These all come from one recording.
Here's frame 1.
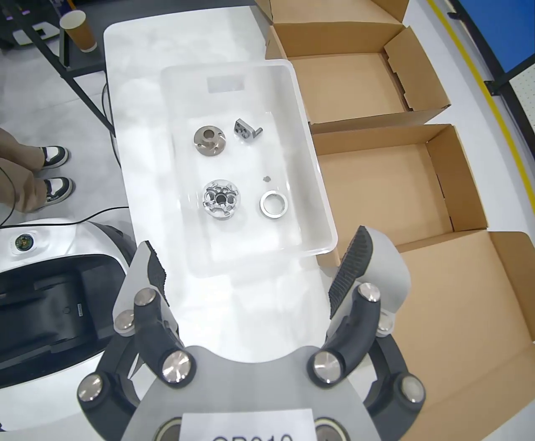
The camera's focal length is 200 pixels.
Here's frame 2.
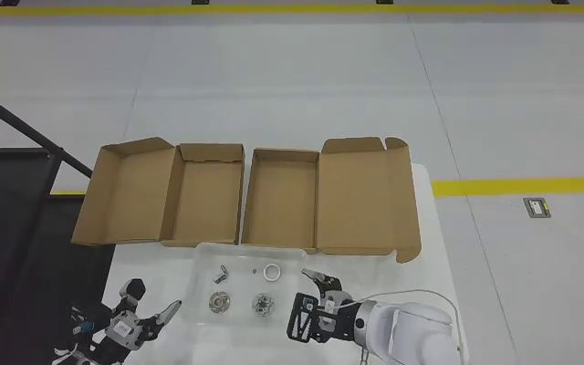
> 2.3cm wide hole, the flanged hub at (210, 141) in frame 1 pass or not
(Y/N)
N
